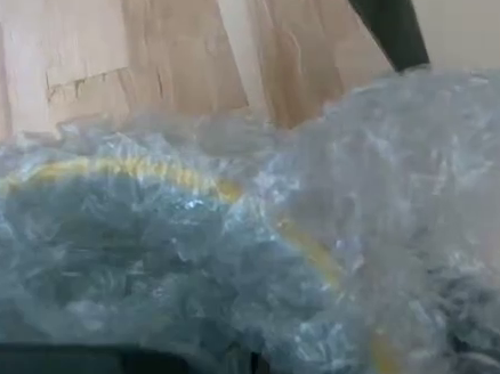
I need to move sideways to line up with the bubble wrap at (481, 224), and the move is 0.069 m right.
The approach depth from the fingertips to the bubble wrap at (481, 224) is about 0.051 m.
